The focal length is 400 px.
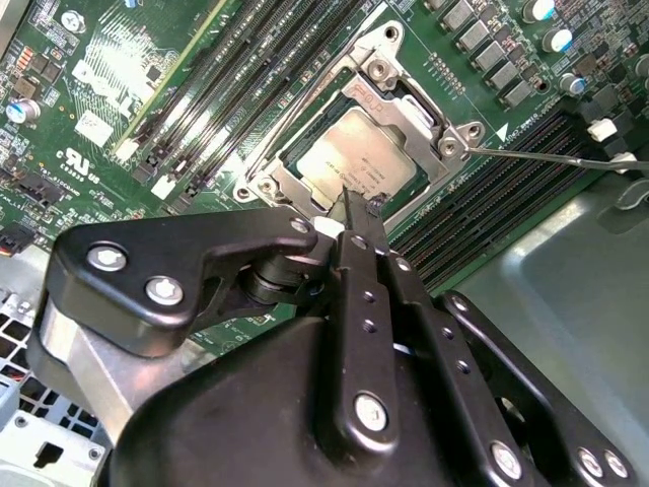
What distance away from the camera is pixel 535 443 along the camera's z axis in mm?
87

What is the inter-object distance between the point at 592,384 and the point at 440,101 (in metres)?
0.124

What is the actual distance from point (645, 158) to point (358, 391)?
0.194m

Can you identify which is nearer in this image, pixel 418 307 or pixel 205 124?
pixel 418 307

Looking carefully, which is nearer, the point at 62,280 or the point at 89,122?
the point at 62,280

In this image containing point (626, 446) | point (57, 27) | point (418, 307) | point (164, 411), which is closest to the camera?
point (164, 411)

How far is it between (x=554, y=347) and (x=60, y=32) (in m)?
0.233

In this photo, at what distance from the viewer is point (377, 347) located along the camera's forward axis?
3.14 inches

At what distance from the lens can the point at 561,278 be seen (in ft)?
0.596

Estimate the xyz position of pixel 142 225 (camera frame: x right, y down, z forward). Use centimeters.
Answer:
(-3.7, -0.3, 8.2)

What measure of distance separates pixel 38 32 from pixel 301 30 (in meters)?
0.103

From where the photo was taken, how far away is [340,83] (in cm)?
16.6

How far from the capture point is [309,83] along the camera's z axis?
0.166 meters

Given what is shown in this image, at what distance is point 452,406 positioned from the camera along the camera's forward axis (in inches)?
2.92

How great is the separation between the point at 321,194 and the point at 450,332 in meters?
0.105

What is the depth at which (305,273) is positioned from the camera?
11.3 centimetres

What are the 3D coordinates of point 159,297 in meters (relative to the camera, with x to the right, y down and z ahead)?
(-0.028, 0.010, 0.069)

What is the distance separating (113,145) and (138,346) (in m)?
0.141

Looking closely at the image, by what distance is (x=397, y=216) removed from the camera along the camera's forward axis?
197mm

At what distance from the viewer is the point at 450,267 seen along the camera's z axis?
8.40 inches

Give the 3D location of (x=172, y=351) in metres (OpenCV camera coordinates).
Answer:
(-0.027, 0.020, 0.072)

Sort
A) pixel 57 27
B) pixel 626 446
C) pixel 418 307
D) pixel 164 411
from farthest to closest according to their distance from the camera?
1. pixel 57 27
2. pixel 626 446
3. pixel 418 307
4. pixel 164 411

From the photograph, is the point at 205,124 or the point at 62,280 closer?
the point at 62,280
